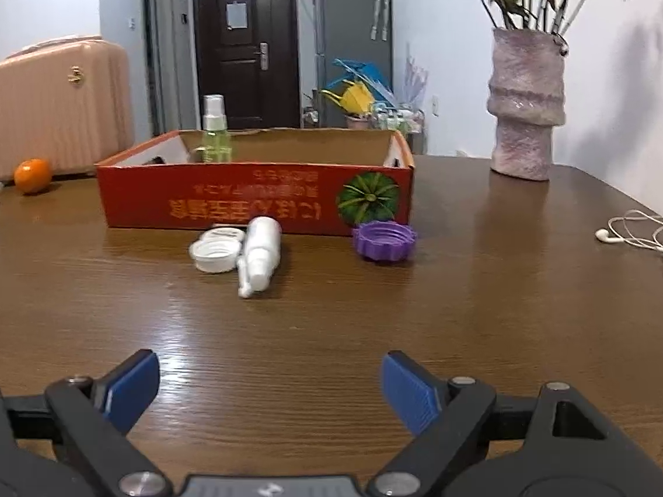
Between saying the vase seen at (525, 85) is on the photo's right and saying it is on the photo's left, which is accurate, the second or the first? The first
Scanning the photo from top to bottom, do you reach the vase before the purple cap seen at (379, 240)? Yes
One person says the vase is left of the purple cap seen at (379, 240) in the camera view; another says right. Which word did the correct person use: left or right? Right
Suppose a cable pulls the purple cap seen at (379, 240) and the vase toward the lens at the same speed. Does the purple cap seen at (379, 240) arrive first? Yes
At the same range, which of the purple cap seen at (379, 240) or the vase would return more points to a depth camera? The vase
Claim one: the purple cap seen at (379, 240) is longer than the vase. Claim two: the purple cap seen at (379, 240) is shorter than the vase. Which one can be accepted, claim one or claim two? Claim two
